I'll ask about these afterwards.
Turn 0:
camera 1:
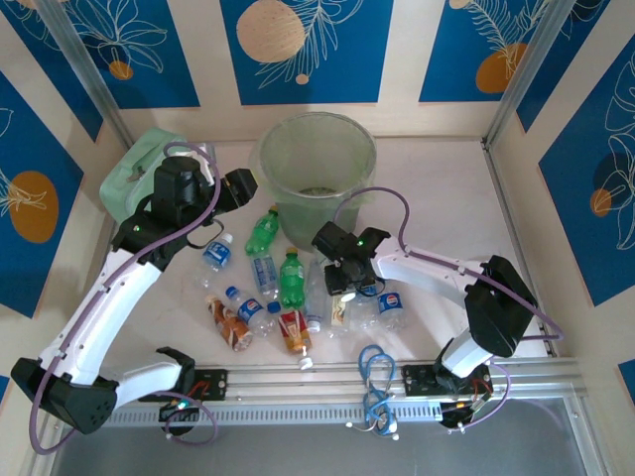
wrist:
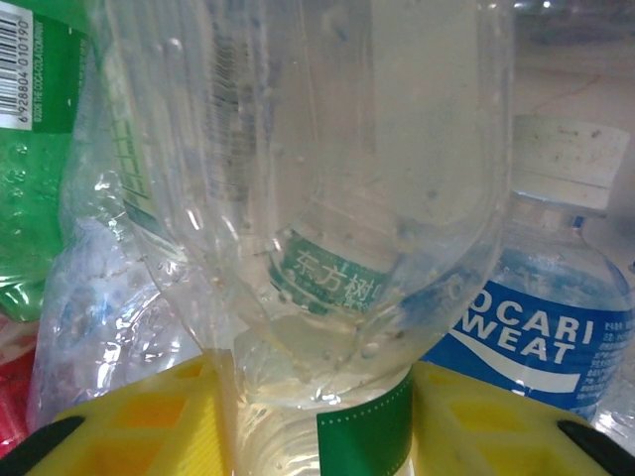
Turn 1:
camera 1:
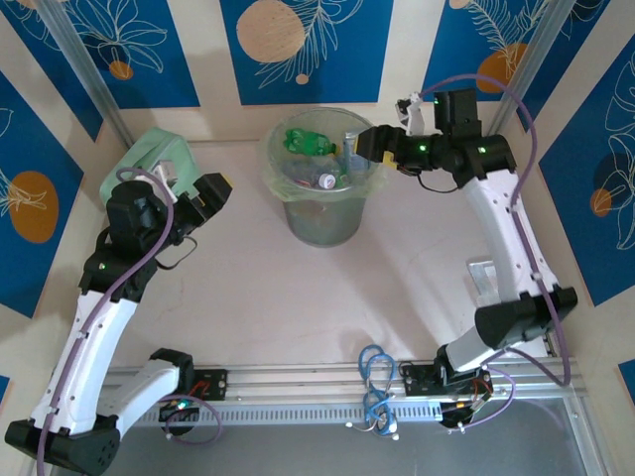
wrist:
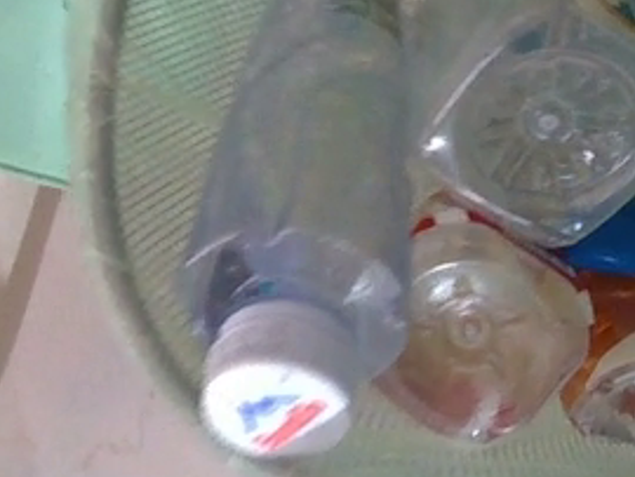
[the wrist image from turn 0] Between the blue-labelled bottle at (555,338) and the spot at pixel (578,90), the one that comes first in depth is the blue-labelled bottle at (555,338).
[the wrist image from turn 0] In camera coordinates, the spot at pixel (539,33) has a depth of 13 cm.
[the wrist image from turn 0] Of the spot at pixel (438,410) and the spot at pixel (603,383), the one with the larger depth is the spot at pixel (603,383).
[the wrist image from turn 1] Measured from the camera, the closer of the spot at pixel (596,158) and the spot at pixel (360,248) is the spot at pixel (360,248).
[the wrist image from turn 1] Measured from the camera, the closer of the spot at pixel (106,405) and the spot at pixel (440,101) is the spot at pixel (440,101).
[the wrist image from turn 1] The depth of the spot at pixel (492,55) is 23 cm.
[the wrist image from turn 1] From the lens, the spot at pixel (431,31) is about 26 cm away.
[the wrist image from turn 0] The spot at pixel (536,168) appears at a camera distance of 10 cm.
